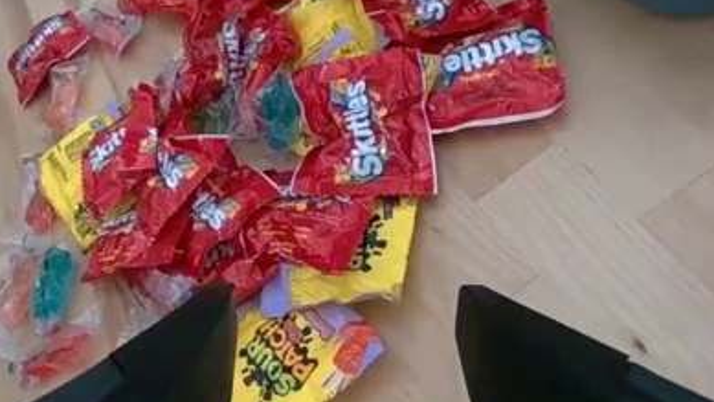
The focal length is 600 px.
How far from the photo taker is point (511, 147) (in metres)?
0.300

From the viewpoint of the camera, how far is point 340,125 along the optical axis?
0.310 meters

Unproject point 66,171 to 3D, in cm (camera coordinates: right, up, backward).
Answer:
(-19.2, 1.9, -37.6)

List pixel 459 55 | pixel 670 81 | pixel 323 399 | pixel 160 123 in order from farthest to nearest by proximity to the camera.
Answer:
1. pixel 160 123
2. pixel 459 55
3. pixel 670 81
4. pixel 323 399

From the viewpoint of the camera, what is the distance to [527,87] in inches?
11.79

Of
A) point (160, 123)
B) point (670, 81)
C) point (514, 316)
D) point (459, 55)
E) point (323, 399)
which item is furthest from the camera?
point (160, 123)

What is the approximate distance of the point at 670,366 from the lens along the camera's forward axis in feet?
0.794

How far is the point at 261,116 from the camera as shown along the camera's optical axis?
1.098ft

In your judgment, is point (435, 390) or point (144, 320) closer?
point (435, 390)

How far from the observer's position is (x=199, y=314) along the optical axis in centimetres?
8.7

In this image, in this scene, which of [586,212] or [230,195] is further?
[230,195]

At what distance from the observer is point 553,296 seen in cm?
26.6

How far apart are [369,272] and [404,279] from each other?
2.1 cm

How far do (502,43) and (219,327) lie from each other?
26.3 centimetres

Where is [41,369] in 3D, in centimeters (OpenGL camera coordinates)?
(-18.7, -10.0, -33.3)

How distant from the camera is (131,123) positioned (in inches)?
13.99

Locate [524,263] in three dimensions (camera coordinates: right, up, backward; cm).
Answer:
(7.4, -2.8, -27.6)

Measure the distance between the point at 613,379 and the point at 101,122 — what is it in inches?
14.78

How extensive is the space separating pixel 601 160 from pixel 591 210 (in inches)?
0.98

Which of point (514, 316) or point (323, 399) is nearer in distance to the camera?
point (514, 316)

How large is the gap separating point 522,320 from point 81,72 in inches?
17.02

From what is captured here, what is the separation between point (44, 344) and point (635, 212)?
1.065 ft

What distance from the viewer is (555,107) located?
11.48 inches
